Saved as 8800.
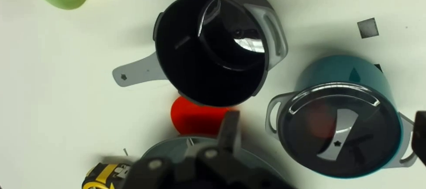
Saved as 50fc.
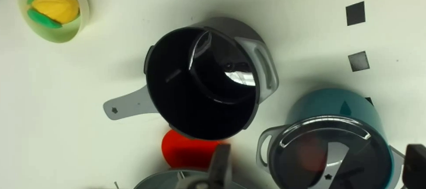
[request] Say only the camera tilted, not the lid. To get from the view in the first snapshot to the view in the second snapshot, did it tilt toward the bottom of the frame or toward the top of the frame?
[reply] toward the top of the frame
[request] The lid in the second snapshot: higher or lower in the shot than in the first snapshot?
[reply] lower
